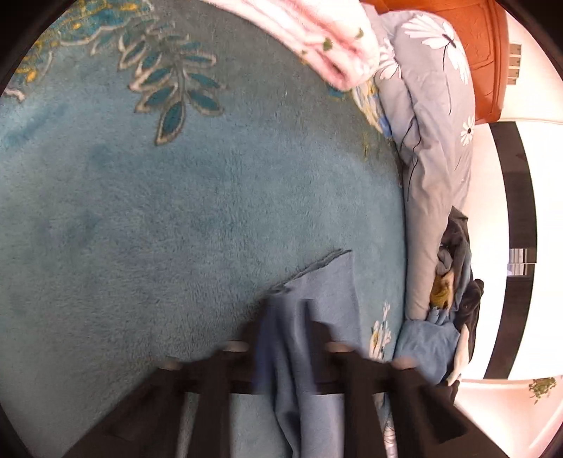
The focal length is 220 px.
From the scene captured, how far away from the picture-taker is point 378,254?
23.8cm

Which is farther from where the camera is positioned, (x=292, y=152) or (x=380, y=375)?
(x=292, y=152)

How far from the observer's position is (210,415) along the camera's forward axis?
44 mm

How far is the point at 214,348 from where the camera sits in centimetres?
9.0

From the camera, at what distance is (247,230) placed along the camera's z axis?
10.8 cm

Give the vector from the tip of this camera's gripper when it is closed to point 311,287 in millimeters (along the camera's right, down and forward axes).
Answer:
(18, -6, 10)

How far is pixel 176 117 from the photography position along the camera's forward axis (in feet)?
0.25

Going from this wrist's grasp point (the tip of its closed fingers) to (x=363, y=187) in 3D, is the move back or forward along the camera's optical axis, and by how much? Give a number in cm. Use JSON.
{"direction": "forward", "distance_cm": 8.2}

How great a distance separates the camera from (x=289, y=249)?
130mm

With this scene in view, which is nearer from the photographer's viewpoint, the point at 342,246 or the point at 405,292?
the point at 342,246

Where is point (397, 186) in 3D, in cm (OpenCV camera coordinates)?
(18.7, -9.6, 31.5)

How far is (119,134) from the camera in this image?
0.193ft

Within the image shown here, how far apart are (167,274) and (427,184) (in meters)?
0.36

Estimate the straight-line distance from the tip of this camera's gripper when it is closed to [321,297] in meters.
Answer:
0.03

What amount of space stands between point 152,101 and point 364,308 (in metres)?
0.24

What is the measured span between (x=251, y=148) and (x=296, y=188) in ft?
0.13

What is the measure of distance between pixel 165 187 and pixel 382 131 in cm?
33.4

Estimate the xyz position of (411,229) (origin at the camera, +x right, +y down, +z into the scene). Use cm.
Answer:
(21.1, -2.5, 31.6)

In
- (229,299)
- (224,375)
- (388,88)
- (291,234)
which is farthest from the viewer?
(388,88)

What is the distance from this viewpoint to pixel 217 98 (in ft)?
0.30

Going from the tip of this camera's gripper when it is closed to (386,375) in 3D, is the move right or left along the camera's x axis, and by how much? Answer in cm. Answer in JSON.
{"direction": "right", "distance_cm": 3.7}

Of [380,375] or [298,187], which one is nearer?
[380,375]

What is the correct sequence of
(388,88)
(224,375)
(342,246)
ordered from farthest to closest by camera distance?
(388,88) → (342,246) → (224,375)

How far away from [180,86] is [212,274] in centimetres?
9.4

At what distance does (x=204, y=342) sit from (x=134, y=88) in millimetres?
121

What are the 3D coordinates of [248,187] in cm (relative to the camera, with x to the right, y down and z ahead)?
(-1.9, -2.9, 10.8)

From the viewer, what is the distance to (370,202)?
227 millimetres
